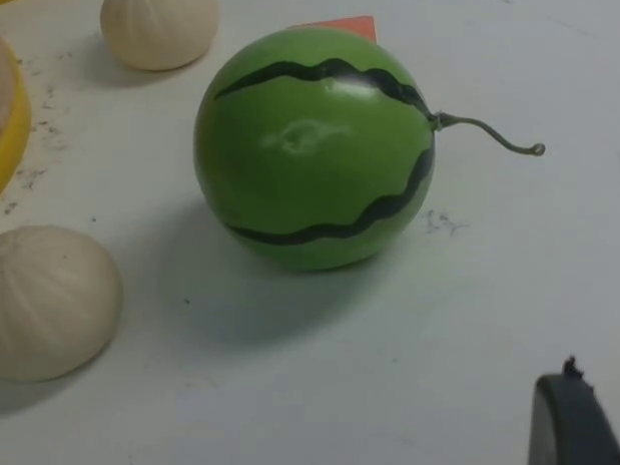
Comparing the spot at (151, 6) and the spot at (218, 119), the smaller distance from the camera belongs to the spot at (218, 119).
The spot at (364, 139) sits 25.3 centimeters from the camera.
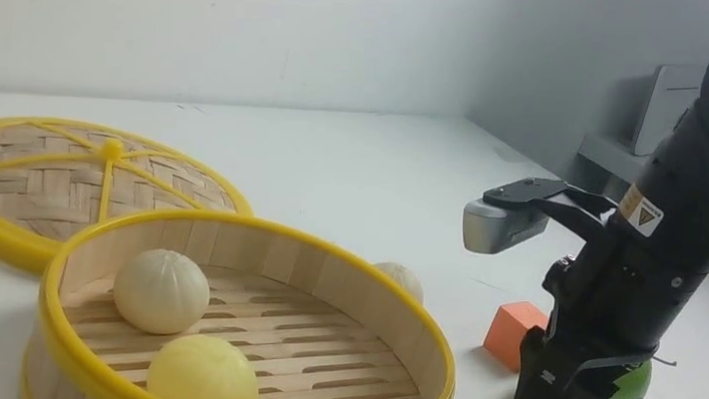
Comparing the spot at (679, 17) and the spot at (487, 353), the smaller distance from the camera belongs to the spot at (487, 353).
The spot at (502, 347) sits 64.6 centimeters from the camera.
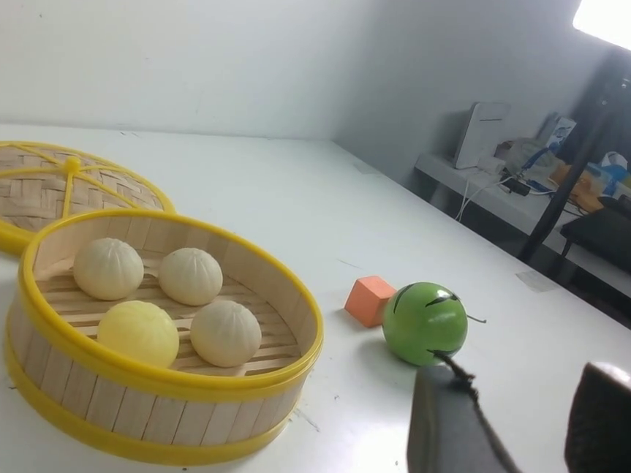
Comparing the spot at (400, 394) and the spot at (627, 145), the smaller distance from the camera belongs to the spot at (400, 394).
The spot at (528, 155) sits 171.0 centimeters from the camera.
